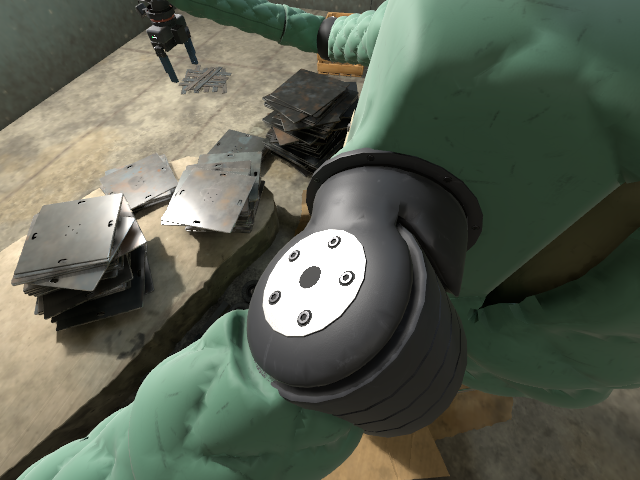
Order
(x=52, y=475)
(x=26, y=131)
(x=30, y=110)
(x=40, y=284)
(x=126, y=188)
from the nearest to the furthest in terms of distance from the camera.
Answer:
(x=52, y=475) < (x=40, y=284) < (x=126, y=188) < (x=26, y=131) < (x=30, y=110)

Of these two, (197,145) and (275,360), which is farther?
(197,145)

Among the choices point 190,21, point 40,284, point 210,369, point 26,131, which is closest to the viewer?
point 210,369

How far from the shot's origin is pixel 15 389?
31.81 inches

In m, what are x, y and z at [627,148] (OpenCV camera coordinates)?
(0.159, -0.047, 0.148)

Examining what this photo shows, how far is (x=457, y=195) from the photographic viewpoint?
0.212 metres

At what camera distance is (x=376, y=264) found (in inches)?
6.22

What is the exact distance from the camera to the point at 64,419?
30.16 inches

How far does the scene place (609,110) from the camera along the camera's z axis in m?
0.140

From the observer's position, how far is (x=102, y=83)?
192.8 cm

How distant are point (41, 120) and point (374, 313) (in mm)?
2446

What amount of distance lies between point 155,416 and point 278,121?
4.343ft

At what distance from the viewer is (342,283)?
0.521 feet

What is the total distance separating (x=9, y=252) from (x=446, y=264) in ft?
4.916

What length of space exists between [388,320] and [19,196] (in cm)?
197.9

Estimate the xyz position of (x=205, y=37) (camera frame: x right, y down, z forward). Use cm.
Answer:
(-90.0, -159.1, 224.8)

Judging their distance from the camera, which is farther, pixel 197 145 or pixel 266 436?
pixel 197 145

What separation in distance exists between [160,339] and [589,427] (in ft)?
4.383

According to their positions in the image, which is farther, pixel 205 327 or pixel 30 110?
pixel 30 110

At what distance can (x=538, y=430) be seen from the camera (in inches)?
33.51

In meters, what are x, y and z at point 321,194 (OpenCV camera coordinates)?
(0.001, -0.036, 0.228)

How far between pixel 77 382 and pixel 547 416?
1.388m

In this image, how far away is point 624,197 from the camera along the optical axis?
0.200 metres
